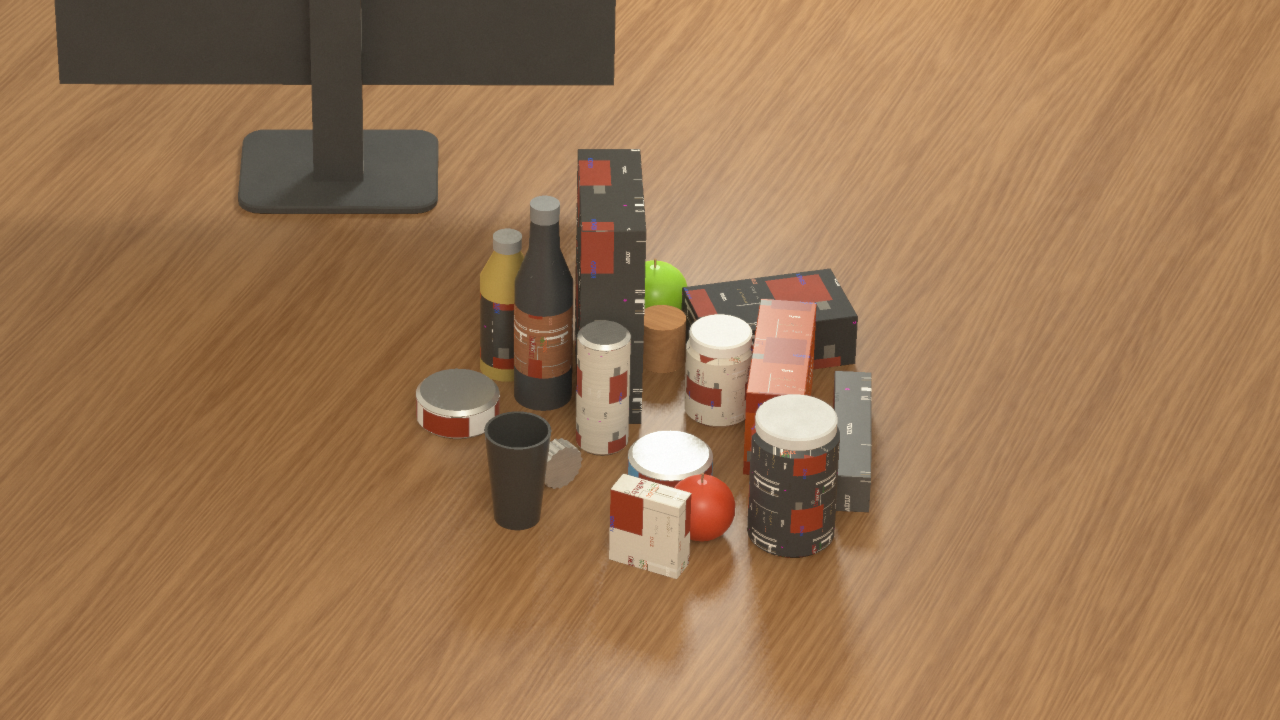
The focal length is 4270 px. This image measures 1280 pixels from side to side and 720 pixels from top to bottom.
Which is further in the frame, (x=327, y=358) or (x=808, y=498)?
(x=327, y=358)

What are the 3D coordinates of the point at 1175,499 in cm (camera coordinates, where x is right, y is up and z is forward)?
(53.6, -14.0, 427.7)

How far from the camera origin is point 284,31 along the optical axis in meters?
4.658

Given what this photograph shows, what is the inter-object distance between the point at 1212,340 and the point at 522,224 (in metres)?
0.764

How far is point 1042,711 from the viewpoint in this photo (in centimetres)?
398.6

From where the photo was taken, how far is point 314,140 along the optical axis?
15.434 ft

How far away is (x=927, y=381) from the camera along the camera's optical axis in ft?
14.582

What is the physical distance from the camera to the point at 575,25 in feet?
15.306

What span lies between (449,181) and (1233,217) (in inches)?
34.28

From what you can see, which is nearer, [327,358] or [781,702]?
[781,702]

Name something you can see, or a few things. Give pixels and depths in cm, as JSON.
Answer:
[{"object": "box", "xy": [853, 439], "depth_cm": 427.6}, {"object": "cup", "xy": [517, 467], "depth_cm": 415.7}]

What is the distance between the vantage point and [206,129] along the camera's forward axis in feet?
15.886

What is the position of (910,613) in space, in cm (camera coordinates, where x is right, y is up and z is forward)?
(26.0, -24.4, 410.9)

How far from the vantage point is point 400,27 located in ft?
15.288

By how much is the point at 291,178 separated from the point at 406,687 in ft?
2.999

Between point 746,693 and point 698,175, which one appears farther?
point 698,175

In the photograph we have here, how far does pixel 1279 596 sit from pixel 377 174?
46.36 inches

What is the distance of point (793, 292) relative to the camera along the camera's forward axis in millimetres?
4470
